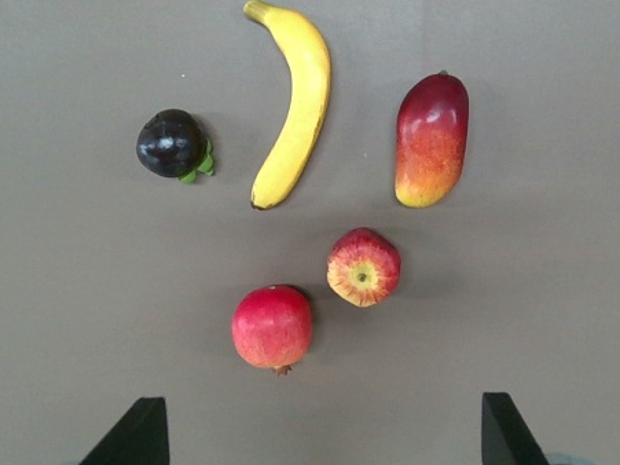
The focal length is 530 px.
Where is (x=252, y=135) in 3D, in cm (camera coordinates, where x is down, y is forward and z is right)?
(-9.4, 51.8, -5.5)

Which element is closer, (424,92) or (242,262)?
(424,92)

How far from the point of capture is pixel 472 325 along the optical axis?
0.539 meters

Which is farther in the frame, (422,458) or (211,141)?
(422,458)

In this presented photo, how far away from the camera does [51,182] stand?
557 millimetres

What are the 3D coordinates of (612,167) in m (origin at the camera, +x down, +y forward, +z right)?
(-0.062, 0.479, 0.288)

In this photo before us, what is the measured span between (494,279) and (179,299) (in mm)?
324

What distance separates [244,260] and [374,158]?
168 millimetres

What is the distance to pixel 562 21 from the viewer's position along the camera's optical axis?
1.484 feet

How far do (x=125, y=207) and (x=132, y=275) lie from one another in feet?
0.239

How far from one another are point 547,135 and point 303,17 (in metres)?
0.252

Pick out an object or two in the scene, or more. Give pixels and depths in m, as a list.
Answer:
- pomegranate [272, 328]: 0.493 m

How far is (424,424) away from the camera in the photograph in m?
0.576

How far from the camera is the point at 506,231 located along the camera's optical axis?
509 millimetres

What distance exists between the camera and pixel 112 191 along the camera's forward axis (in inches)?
21.70

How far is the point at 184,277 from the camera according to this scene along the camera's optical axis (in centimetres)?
56.6

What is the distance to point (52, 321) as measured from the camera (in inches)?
23.57

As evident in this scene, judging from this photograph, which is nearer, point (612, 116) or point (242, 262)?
point (612, 116)
